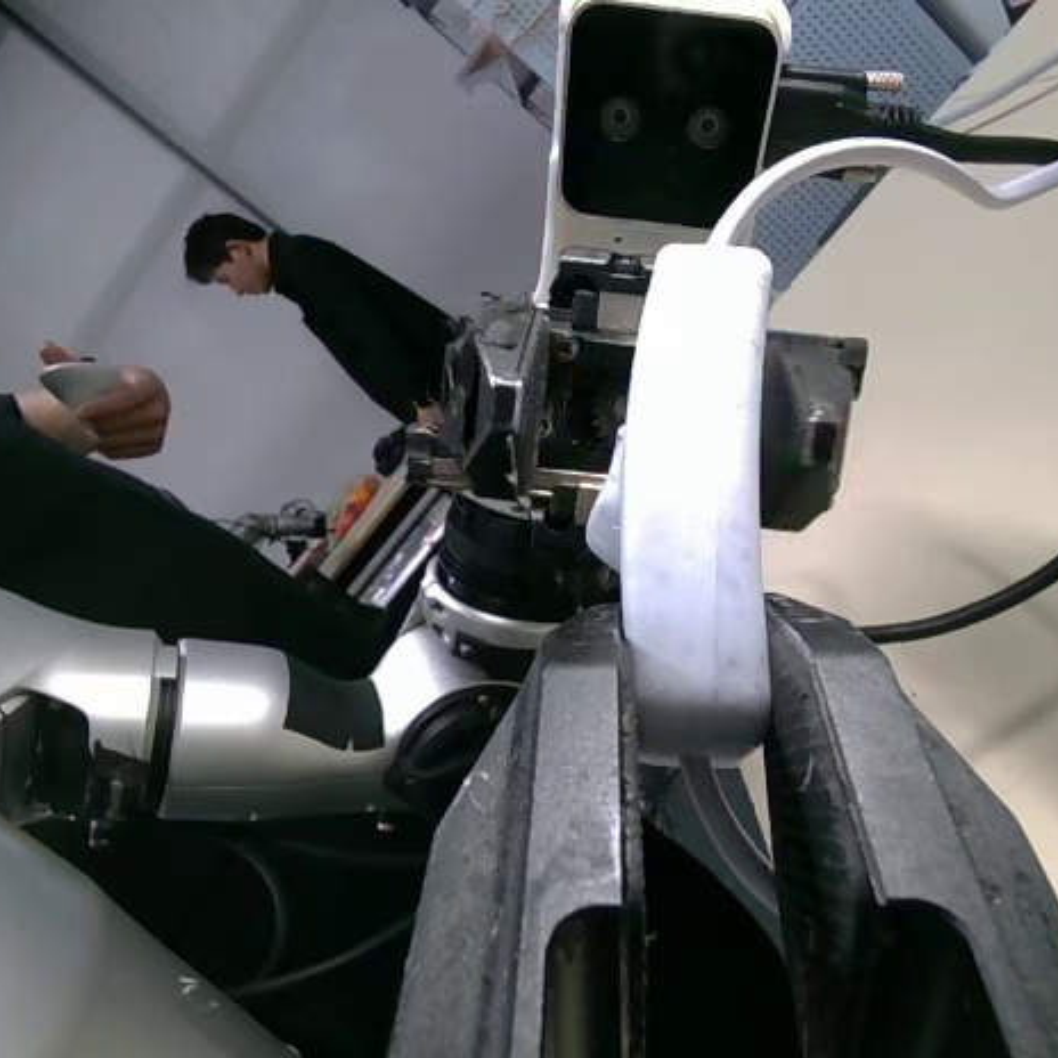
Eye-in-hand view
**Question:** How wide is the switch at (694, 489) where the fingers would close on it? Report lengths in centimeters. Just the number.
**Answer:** 1.3

